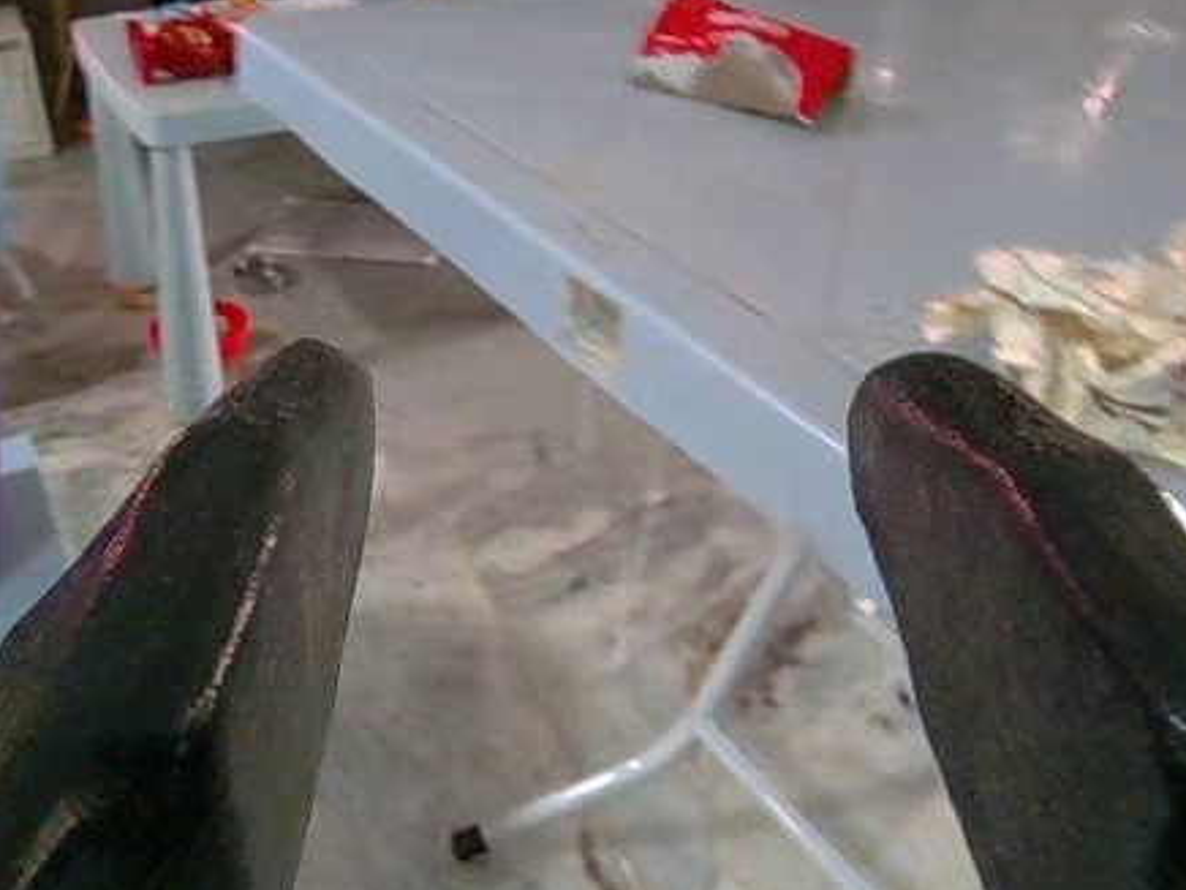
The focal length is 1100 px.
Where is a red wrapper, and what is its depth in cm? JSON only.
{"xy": [708, 50], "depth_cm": 54.9}
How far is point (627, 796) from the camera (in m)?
1.038
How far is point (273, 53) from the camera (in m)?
0.619
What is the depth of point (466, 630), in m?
1.214
